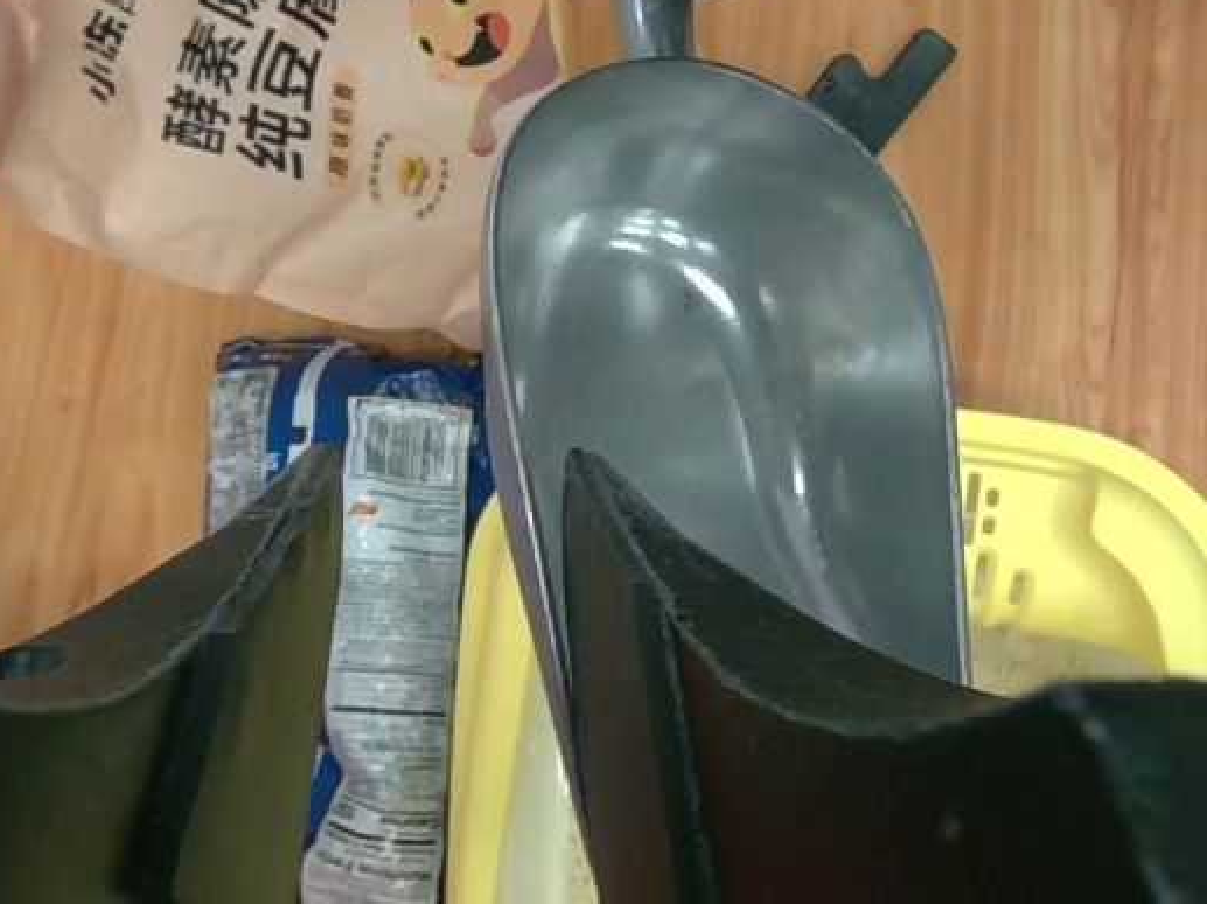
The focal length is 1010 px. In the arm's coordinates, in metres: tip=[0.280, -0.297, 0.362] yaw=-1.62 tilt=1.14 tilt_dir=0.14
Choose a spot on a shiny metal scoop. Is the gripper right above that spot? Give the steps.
Shiny metal scoop: pixel (713, 309)
Spot straight below the gripper: (502, 484)
Gap right in the image ≈ 0.032 m
Gap up in the image ≈ 0.037 m
Image right, in the arm's axes = (cos(yaw), sin(yaw)) = (cos(-1.62), sin(-1.62)) = (-0.049, -0.999)
Image up, in the arm's axes = (-sin(yaw), cos(yaw)) = (0.999, -0.049)
Move = gap right * image right + gap up * image up = 0.032 * (-0.049, -0.999) + 0.037 * (0.999, -0.049) = (0.035, -0.034) m
New position = tip + move = (0.280, -0.297) + (0.035, -0.034) = (0.315, -0.331) m
Distance to move = sqrt(0.035^2 + (-0.034)^2) = 0.049 m
Lined up (within 0.02 m)? 0.049 >= 0.02, so no
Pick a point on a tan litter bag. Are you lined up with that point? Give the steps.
Tan litter bag: pixel (264, 3)
Spot straight below the gripper: (502, 484)
Gap right in the image ≈ -0.134 m
Gap up in the image ≈ 0.189 m
Image right, in the arm's axes = (cos(yaw), sin(yaw)) = (cos(-1.62), sin(-1.62)) = (-0.049, -0.999)
Image up, in the arm's axes = (-sin(yaw), cos(yaw)) = (0.999, -0.049)
Move = gap right * image right + gap up * image up = -0.134 * (-0.049, -0.999) + 0.189 * (0.999, -0.049) = (0.195, 0.125) m
New position = tip + move = (0.280, -0.297) + (0.195, 0.125) = (0.475, -0.172) m
Distance to move = sqrt(0.195^2 + 0.125^2) = 0.232 m
Lined up (within 0.02 m)? 0.232 >= 0.02, so no
